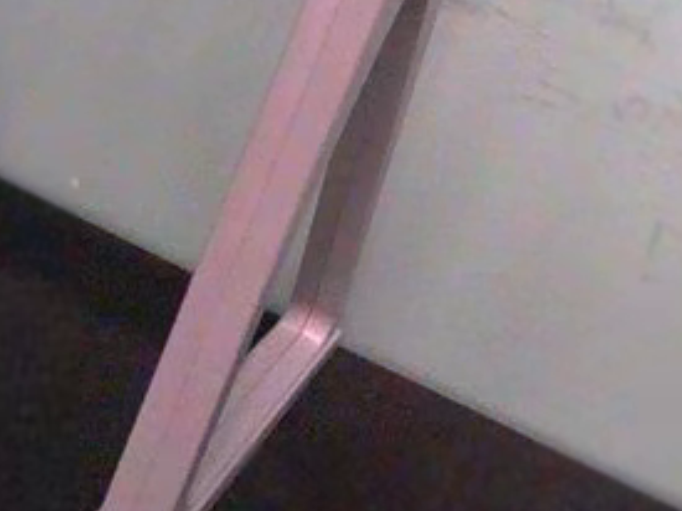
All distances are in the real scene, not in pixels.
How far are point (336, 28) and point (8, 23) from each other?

roughly 254 mm

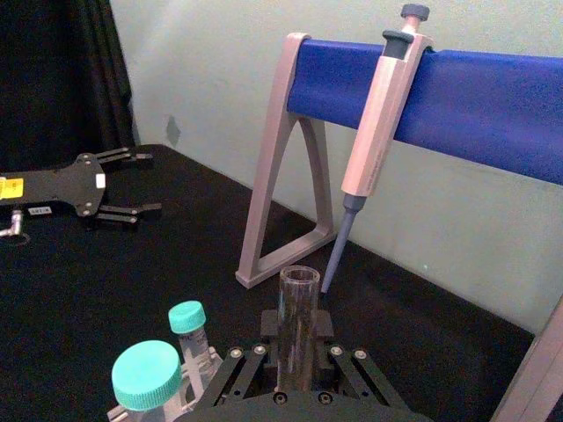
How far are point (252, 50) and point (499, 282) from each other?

roughly 458 mm

